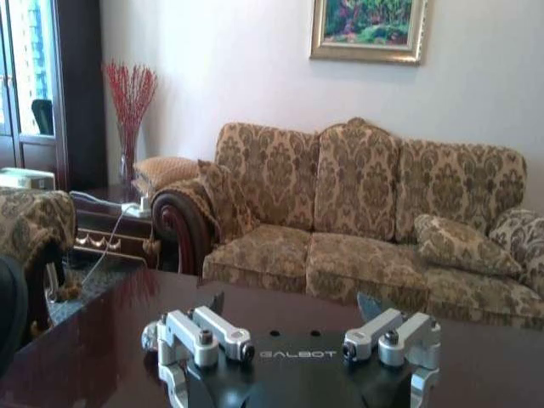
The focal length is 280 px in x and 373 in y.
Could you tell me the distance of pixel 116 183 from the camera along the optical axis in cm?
253.5

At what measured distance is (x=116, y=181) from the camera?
8.379 ft

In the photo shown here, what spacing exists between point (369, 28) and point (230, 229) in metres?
1.535

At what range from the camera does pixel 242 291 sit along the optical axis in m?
0.993

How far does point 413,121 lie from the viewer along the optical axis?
2099 millimetres

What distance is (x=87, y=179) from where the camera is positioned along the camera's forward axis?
2.315 meters

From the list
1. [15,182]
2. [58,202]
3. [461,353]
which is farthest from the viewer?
[15,182]

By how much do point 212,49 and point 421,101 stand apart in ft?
5.495

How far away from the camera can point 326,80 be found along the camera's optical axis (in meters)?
2.169

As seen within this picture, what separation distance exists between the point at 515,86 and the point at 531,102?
0.140 meters

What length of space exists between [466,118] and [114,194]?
105.17 inches

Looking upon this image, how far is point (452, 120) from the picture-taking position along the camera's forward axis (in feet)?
6.743

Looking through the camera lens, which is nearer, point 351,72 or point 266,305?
point 266,305

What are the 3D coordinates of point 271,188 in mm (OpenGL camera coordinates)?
(-31, 103, -1976)

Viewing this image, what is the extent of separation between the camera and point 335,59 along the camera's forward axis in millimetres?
2138

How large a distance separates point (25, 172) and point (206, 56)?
4.796ft

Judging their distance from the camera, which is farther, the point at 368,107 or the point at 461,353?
the point at 368,107

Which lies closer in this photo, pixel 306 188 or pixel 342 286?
pixel 342 286

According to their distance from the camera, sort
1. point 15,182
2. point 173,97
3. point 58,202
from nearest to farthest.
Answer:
1. point 58,202
2. point 15,182
3. point 173,97

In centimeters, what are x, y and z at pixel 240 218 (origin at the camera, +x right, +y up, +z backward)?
(-21.4, -4.9, -169.5)

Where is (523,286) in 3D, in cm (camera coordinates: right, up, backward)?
(119.2, -28.9, -132.2)

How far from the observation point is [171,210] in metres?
1.484

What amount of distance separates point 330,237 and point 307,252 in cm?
23.8
